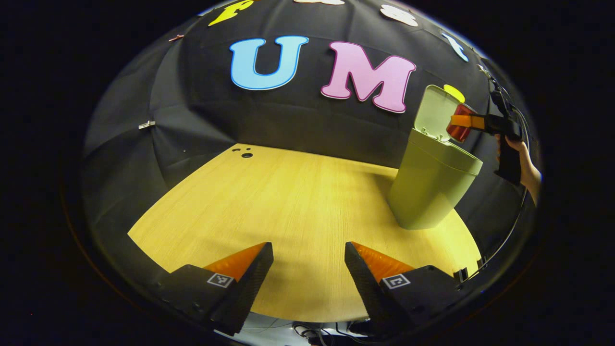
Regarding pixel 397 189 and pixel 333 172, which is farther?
pixel 333 172

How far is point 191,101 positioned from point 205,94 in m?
0.094

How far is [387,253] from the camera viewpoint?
11.75 inches

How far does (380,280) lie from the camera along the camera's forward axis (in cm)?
7.1

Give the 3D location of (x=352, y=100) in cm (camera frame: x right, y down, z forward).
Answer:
(18.0, -35.1, 52.2)

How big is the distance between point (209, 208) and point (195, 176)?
0.216 m

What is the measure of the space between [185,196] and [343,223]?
1.578 ft

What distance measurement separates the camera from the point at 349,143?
664 mm

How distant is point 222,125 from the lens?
2.160 ft

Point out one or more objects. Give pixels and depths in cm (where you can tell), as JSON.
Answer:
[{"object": "can", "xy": [458, 129]}, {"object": "bin", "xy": [430, 191], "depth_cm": 28.3}, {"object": "tabletop", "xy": [289, 202], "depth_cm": 43.4}]

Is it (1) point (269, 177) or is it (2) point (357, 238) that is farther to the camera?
(1) point (269, 177)

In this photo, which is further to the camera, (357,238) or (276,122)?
(276,122)

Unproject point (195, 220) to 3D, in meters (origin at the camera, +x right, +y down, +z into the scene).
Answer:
(-0.286, 0.123, 0.303)

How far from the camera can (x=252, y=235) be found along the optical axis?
310 mm

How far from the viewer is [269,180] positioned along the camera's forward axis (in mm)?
520

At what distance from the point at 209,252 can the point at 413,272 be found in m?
0.345

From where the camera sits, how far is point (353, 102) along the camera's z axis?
526 millimetres

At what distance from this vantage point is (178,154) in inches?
22.83
